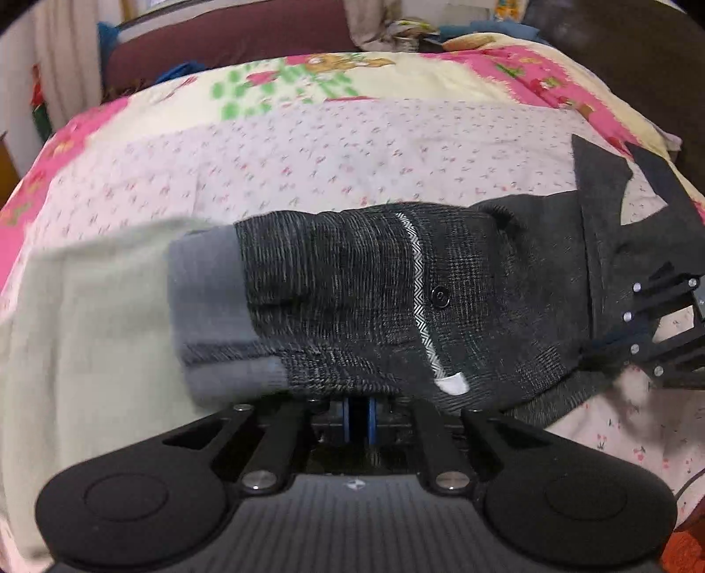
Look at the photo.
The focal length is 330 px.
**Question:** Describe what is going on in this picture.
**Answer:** A dark grey garment lies bunched up on a bed with a floral cover, beside a pale green cloth. A black gripper is in the foreground, and part of another black mechanical gripper reaches in from the right. Curtains and other furnishings are blurred in the background.

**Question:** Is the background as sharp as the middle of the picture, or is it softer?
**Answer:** Softer and somewhat blurry

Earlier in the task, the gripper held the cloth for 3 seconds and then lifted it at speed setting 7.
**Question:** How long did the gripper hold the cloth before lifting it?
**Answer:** It held the cloth for 3 seconds.

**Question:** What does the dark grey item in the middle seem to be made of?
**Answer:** Woven fabric

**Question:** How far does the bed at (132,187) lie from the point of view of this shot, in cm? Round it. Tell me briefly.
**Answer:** Estimated at 35 cm.

